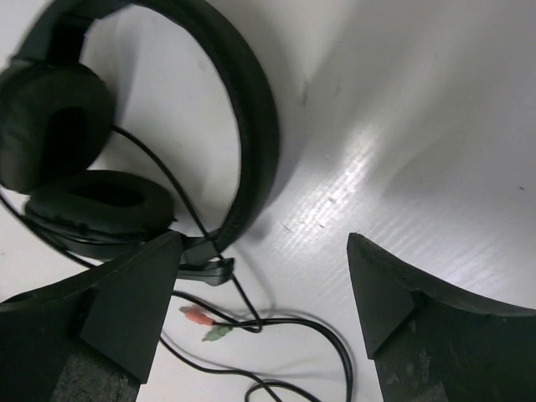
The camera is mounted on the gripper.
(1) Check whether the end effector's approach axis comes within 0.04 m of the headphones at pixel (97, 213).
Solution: no
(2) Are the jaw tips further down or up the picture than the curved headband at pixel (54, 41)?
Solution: down
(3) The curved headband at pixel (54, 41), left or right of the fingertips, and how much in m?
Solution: left by 0.118
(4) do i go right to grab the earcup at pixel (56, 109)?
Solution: no
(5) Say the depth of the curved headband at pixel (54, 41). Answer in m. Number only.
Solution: 0.181
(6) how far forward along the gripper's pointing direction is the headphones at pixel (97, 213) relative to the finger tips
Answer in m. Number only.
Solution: 0.033
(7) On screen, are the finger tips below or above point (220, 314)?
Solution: above
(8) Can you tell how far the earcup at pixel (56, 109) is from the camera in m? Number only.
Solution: 0.187
